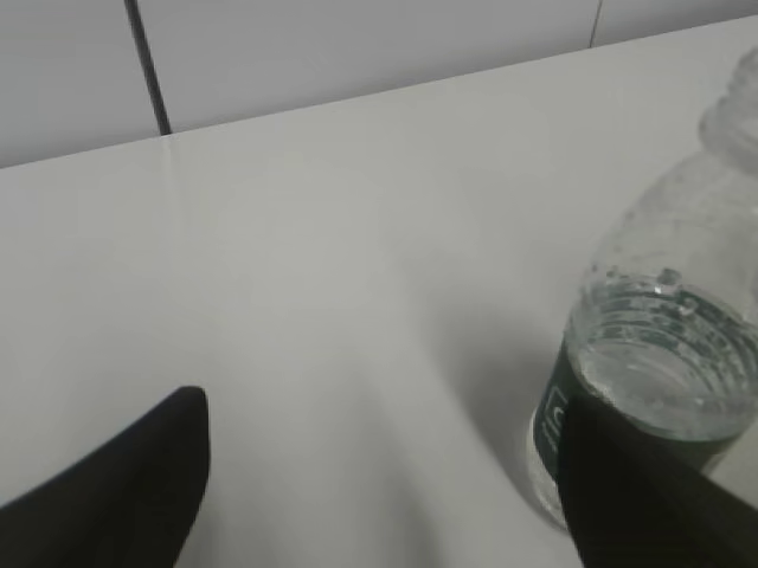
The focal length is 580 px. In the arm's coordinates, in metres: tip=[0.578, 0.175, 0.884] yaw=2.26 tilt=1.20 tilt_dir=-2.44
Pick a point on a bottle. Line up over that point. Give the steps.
Bottle: at (665, 343)
Going straight down, the gripper lands: below the image
Error right in the image ~ 0.072 m
Error up in the image ~ 0.033 m
Image right, in the arm's axes = (cos(yaw), sin(yaw)) = (cos(2.26), sin(2.26)) = (-0.636, 0.772)
Image up, in the arm's axes = (-sin(yaw), cos(yaw)) = (-0.772, -0.636)
Move = error right * image right + error up * image up = 0.072 * (-0.636, 0.772) + 0.033 * (-0.772, -0.636) = (-0.071, 0.035) m
Target = tip + move = (0.578, 0.175) + (-0.071, 0.035) = (0.507, 0.210) m
Distance to move = sqrt((-0.071)**2 + 0.035**2) = 0.079 m
Lined up already (within 0.02 m)? 0.079 >= 0.02, so no
